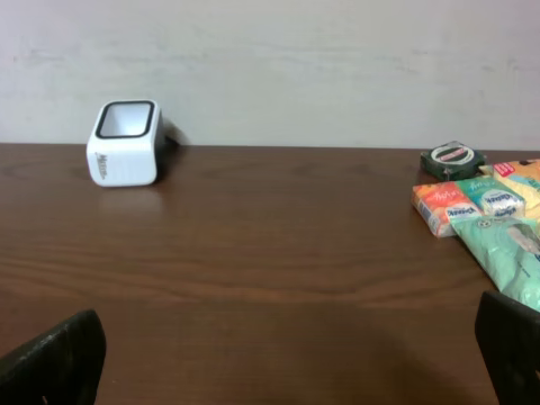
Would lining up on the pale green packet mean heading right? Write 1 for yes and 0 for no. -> 1
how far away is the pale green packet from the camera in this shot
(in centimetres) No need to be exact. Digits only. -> 30
